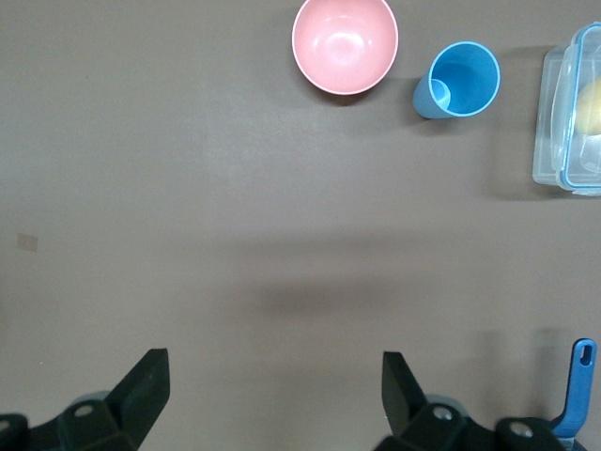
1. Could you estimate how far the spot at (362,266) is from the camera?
~55.4 cm
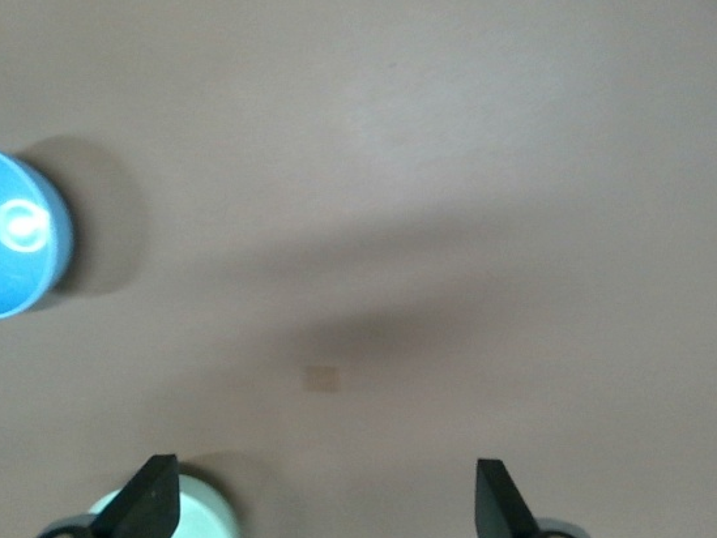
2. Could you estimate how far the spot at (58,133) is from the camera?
~42.1 cm
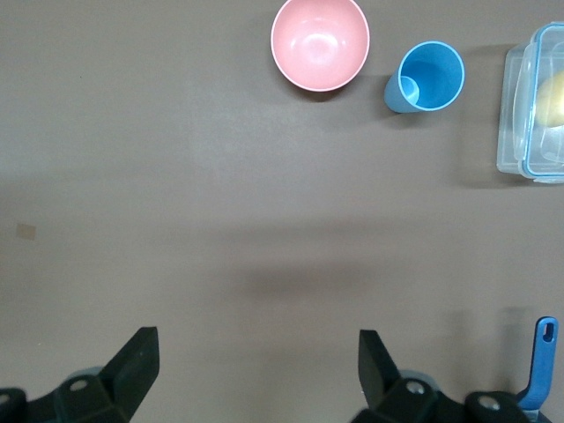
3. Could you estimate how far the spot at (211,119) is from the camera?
~52.9 cm
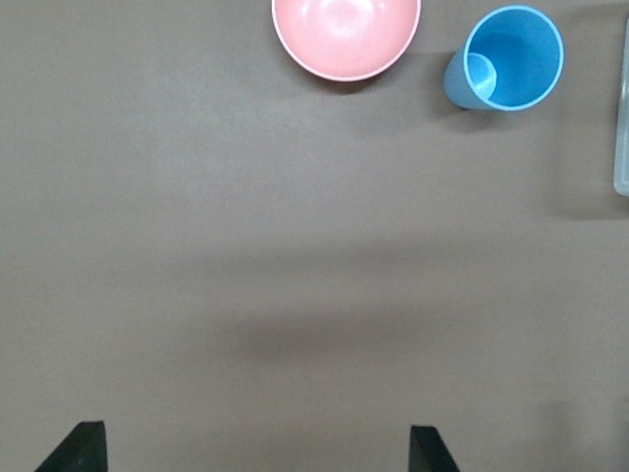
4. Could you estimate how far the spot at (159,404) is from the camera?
~56.4 cm
